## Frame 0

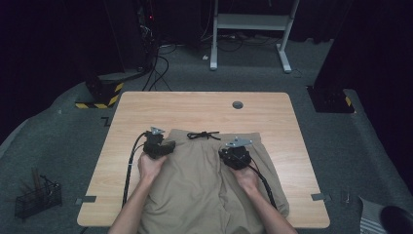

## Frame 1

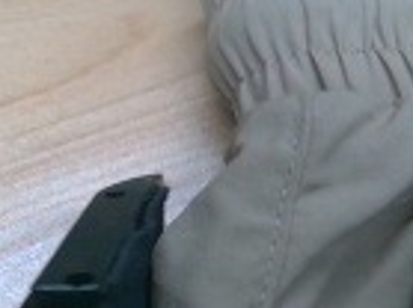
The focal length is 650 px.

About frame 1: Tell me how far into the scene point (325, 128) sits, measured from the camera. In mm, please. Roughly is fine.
110 millimetres
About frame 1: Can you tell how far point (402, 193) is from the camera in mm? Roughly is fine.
103 millimetres
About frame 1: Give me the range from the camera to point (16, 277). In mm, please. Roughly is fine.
113 millimetres
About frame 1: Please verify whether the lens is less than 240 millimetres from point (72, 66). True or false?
true
